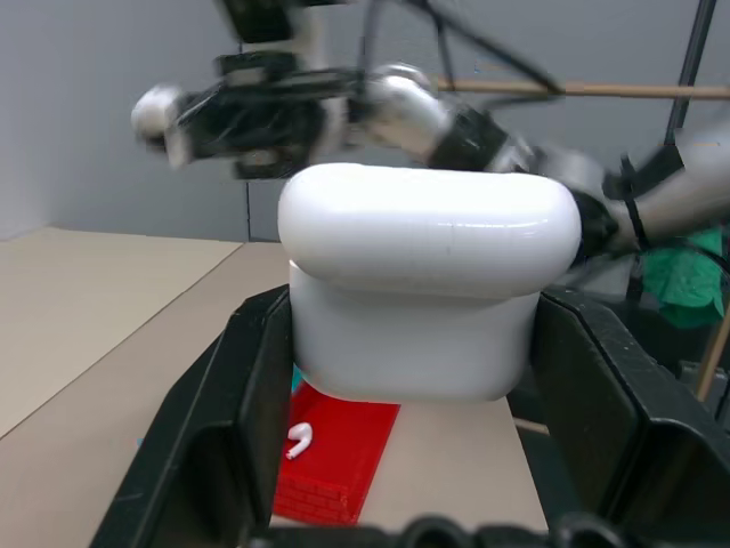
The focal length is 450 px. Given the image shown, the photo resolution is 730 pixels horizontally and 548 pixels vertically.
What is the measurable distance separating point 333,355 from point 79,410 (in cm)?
36.7

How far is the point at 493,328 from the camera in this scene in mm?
85

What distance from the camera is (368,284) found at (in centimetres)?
7.7

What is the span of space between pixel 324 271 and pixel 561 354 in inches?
1.75

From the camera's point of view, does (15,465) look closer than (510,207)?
No

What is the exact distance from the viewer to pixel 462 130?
0.318 m

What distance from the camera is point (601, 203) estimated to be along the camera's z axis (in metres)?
0.324

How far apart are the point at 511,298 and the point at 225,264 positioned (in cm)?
66.2

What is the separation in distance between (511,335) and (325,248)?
40mm

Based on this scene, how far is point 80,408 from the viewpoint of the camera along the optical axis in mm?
364

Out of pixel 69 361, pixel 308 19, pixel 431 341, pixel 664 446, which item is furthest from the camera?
pixel 69 361

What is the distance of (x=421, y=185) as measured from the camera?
7.5 cm

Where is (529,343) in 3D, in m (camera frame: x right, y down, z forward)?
(0.033, 0.014, 0.091)

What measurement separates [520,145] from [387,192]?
29.4 centimetres

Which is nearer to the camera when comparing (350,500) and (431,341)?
(431,341)

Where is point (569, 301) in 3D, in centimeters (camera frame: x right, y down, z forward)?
(3.8, 0.5, 8.4)

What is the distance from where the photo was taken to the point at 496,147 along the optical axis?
32.5 centimetres

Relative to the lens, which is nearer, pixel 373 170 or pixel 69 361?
pixel 373 170

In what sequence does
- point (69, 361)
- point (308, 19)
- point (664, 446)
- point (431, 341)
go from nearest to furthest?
point (664, 446) < point (431, 341) < point (308, 19) < point (69, 361)

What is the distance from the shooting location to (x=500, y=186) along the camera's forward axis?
2.96 inches

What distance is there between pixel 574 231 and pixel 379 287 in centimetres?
3.4

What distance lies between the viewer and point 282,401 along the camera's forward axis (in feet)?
0.268

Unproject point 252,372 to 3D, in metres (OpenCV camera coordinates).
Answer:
(-0.017, 0.015, 0.066)
